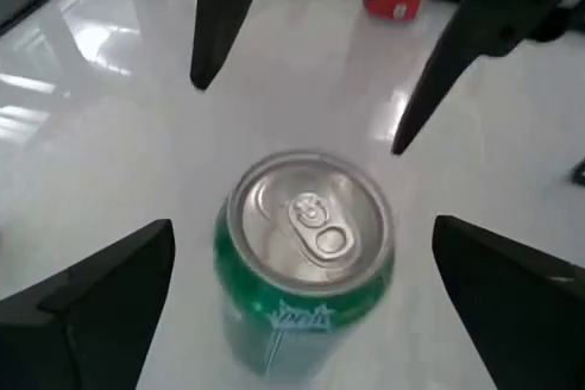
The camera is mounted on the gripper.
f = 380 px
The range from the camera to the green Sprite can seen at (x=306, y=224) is 4.9 in.
